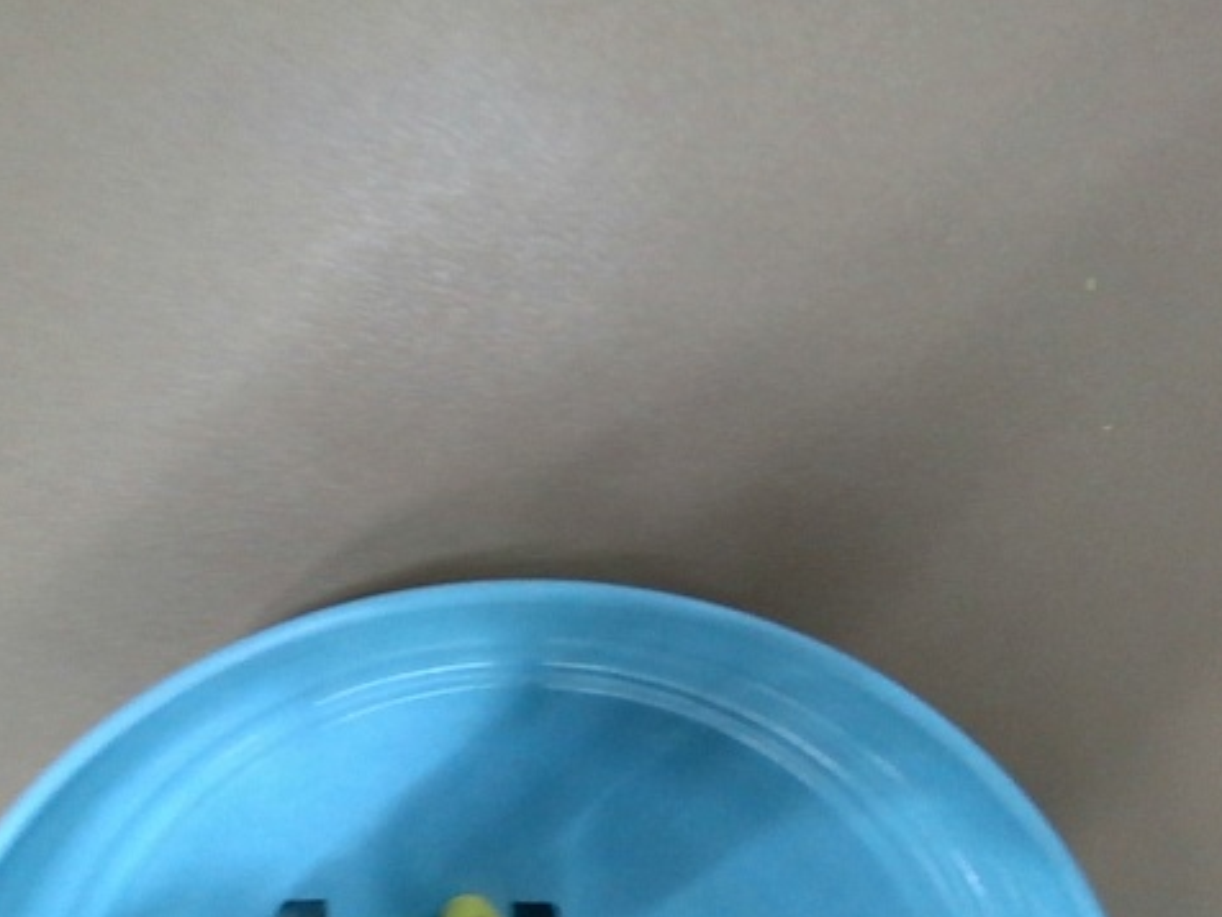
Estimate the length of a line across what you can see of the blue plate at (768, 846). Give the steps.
Physical size ≈ 16.5 cm
Opposite edges: (5, 818), (1100, 909)
Size in the image = √((1100 − 5)² + (909 − 818)²) = 1099 px
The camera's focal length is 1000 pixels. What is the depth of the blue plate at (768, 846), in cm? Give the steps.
Depth = focal length × physical size / size in the image = 1000 × 16.5 / 1099 = 15.0 cm
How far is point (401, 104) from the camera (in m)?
0.153
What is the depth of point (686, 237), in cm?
15.6
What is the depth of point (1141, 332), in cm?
15.9
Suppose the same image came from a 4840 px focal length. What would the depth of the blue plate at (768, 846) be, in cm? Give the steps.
Depth = focal length × physical size / size in the image = 4840 × 16.5 / 1099 = 72.7 cm
